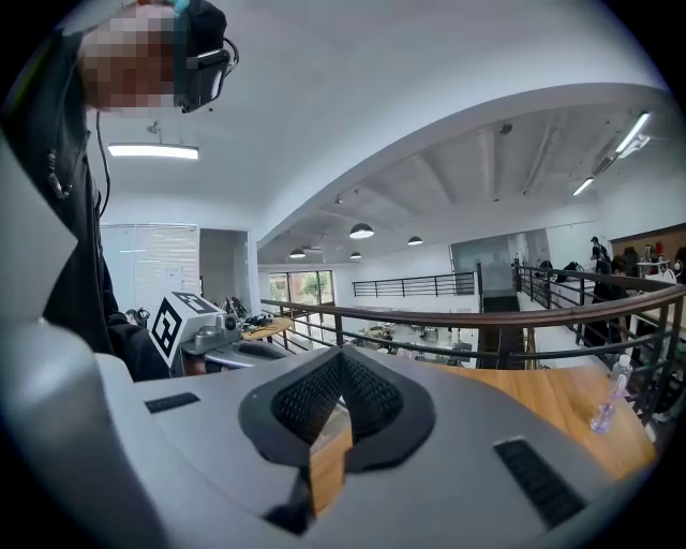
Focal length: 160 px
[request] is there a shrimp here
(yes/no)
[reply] No.
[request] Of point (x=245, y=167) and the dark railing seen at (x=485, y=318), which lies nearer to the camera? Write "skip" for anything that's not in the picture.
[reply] dark railing seen at (x=485, y=318)
